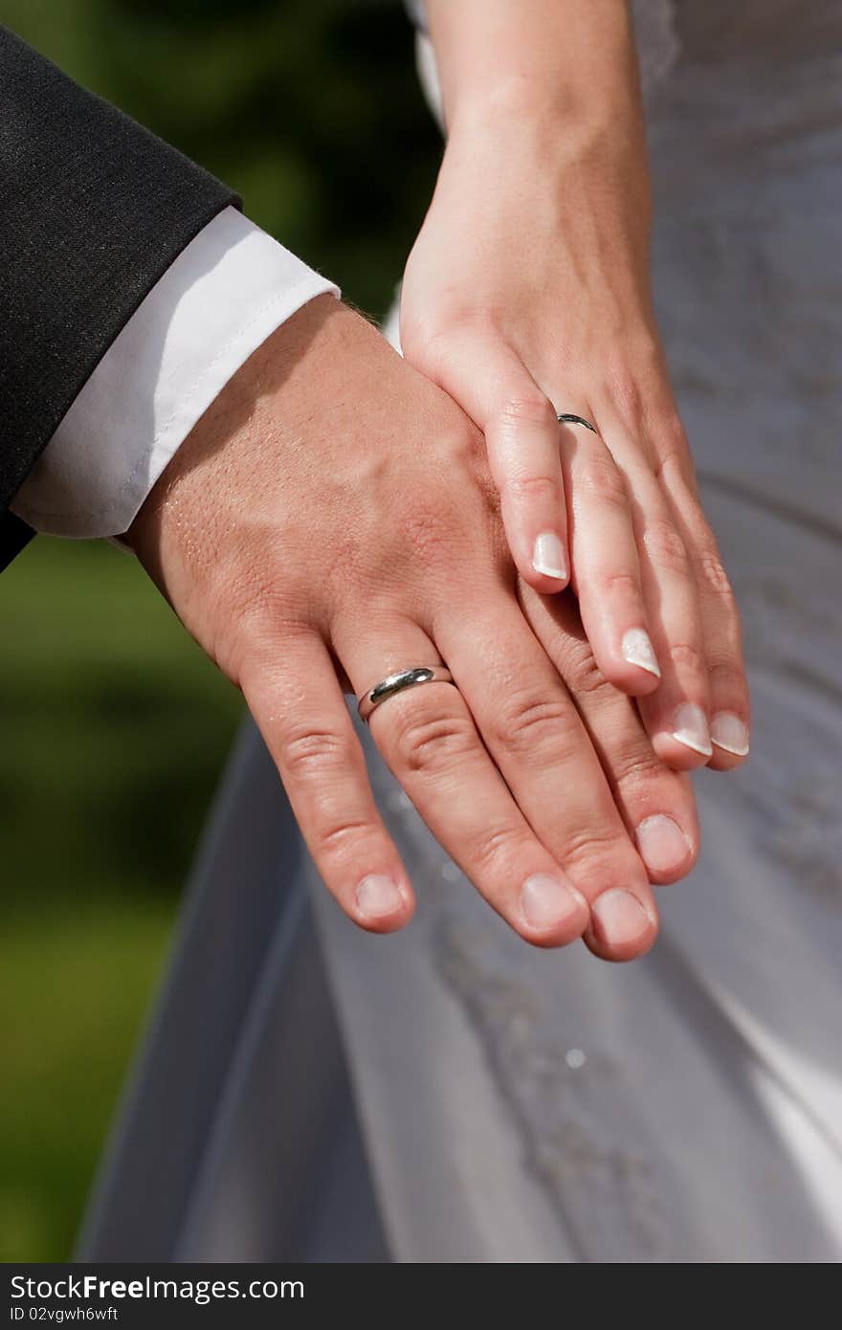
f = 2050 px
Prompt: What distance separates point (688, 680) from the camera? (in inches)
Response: 20.3in

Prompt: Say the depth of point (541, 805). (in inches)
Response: 19.8in

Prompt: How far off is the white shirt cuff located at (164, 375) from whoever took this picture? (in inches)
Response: 20.5in

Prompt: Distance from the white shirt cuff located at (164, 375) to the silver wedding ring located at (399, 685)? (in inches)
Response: 3.9in

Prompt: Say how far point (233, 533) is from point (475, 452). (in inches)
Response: 2.7in

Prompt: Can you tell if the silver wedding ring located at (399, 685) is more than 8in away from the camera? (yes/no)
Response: yes

